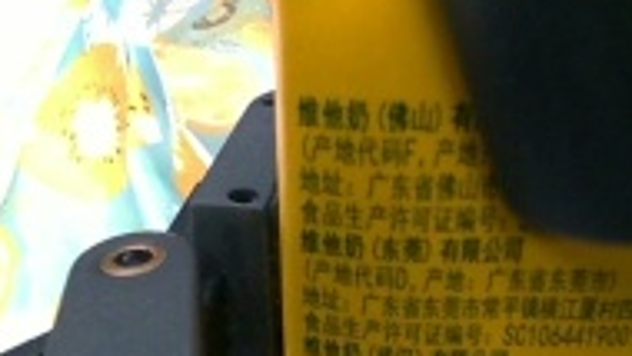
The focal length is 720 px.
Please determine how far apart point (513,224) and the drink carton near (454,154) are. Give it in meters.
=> 0.009m
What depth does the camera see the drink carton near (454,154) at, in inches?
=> 2.4in
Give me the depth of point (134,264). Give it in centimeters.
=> 7.9cm
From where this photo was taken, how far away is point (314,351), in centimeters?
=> 7.2cm
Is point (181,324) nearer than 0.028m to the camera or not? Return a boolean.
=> false
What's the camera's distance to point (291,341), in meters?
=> 0.073m
